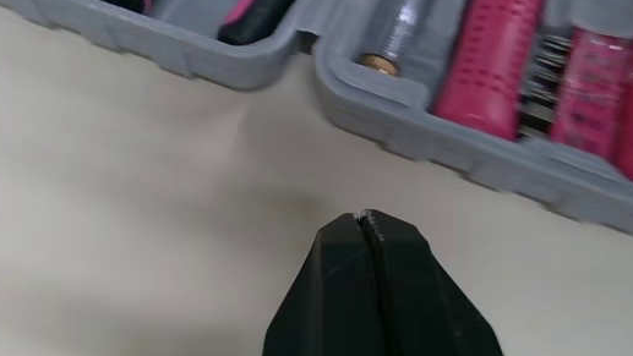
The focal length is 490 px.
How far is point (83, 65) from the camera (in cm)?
15.2
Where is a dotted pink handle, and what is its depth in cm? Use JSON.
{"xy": [480, 97], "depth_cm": 13.9}
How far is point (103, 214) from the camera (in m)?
0.132
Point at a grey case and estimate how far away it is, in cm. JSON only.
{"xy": [338, 9], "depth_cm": 15.1}
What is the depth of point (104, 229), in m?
0.130
